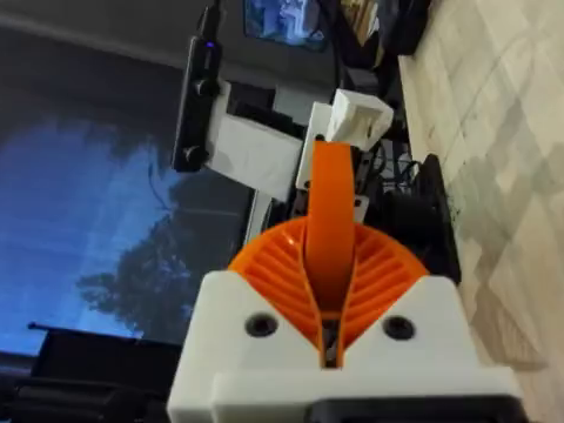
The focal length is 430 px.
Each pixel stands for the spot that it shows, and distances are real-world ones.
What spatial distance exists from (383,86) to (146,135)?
2061 millimetres

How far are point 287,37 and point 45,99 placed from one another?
1764 mm

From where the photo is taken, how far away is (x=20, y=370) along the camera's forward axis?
6.459 feet

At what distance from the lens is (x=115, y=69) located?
2945 mm

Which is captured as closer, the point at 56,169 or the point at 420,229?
the point at 420,229

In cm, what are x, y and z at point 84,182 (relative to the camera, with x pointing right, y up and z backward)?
(-109.1, 16.0, -248.0)

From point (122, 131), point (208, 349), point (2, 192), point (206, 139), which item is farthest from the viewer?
point (122, 131)

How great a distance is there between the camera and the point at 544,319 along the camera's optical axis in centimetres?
31.3

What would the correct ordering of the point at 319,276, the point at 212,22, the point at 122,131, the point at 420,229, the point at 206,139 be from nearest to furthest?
the point at 319,276
the point at 212,22
the point at 206,139
the point at 420,229
the point at 122,131

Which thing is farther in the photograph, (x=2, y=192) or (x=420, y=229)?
(x=2, y=192)

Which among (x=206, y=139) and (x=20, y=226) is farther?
(x=20, y=226)

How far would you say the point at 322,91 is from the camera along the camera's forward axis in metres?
3.363

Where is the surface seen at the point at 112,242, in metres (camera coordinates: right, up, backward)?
(-0.881, -0.162, -2.330)

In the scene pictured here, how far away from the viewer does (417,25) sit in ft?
2.321

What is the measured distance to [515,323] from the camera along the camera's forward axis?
1.130 feet

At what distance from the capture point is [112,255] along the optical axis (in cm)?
229.6

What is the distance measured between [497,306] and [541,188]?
11.1cm

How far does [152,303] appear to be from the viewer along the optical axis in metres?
2.203

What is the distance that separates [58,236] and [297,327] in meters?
2.439

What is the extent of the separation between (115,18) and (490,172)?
10.136ft

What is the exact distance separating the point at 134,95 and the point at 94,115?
28.6 centimetres

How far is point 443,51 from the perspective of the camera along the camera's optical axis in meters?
0.634

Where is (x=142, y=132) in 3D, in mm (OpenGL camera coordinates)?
(-855, 492, -2734)
